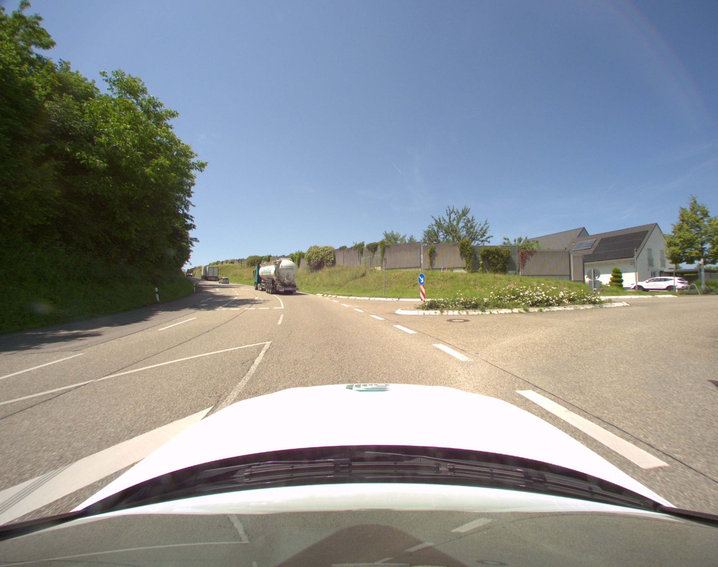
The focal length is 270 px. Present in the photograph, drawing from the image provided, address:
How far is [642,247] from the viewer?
110ft

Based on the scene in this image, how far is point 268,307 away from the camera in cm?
1564

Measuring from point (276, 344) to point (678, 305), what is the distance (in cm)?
1769

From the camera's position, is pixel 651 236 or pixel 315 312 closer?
pixel 315 312

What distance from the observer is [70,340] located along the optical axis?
755cm

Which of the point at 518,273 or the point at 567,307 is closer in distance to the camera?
the point at 567,307

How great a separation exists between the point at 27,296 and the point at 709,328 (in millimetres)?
23374

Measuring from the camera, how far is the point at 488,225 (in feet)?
106

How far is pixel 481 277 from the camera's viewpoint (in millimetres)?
24956

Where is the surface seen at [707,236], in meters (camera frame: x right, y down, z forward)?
(27.31, -3.54, 21.38)

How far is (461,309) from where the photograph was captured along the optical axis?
11.9 metres

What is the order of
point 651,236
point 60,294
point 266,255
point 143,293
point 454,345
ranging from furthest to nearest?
point 266,255, point 651,236, point 143,293, point 60,294, point 454,345

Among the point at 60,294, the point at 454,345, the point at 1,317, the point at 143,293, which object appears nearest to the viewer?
the point at 454,345

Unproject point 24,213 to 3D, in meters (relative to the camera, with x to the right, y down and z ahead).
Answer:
(-13.88, -2.78, 10.99)

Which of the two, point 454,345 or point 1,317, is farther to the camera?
point 1,317

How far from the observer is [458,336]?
7200 millimetres

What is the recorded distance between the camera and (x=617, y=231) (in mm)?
38612

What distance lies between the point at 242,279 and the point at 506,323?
72.7 meters

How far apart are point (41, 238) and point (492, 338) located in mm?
21020

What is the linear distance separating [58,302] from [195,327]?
8.02 meters

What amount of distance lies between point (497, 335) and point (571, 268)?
26.5 meters

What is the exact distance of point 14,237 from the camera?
41.3 feet

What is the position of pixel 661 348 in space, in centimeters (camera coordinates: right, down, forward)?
(602, 134, 545)
